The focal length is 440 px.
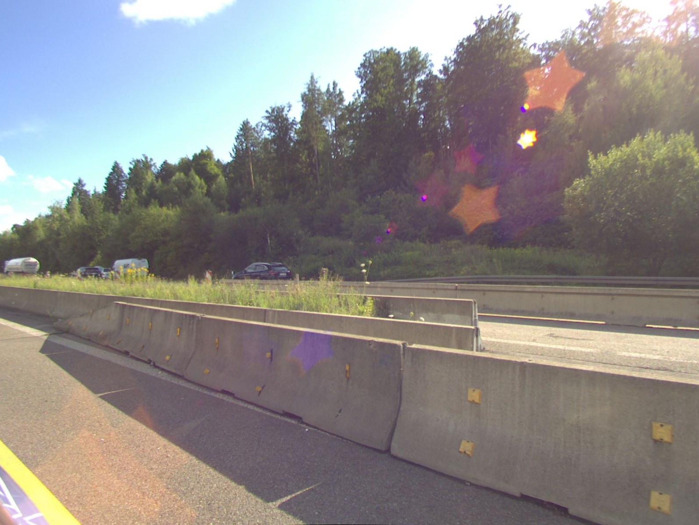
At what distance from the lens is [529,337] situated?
7.95 m

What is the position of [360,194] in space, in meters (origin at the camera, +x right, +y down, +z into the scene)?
(1.46, -9.21, 60.92)

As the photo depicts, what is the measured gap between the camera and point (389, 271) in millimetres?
32402

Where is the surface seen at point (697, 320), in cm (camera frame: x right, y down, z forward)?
(694, 111, 879)

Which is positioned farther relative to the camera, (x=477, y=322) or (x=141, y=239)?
(x=141, y=239)

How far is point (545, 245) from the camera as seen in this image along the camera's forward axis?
35130mm

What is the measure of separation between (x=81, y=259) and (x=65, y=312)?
74922 millimetres

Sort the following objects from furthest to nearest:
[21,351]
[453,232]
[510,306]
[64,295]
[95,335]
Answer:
[453,232], [64,295], [510,306], [95,335], [21,351]

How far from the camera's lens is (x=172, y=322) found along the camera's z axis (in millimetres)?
6480

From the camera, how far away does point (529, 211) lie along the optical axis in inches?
1445

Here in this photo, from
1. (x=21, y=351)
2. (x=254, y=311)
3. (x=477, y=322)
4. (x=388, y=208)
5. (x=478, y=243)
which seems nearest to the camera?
(x=477, y=322)

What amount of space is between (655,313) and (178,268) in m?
52.1

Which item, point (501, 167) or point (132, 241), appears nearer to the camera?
point (501, 167)

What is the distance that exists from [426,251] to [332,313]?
3124 cm

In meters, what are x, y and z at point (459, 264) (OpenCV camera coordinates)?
(7.66, 0.12, 30.37)

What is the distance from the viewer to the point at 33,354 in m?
7.68

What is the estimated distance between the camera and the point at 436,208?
48.8 m

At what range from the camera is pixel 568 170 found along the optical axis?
41.9 m

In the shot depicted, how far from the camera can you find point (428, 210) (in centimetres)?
4414

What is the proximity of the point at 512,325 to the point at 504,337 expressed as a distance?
1.51 metres

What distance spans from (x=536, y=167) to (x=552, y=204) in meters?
9.83

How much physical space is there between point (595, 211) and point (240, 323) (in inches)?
757

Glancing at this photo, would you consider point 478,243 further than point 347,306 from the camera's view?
Yes
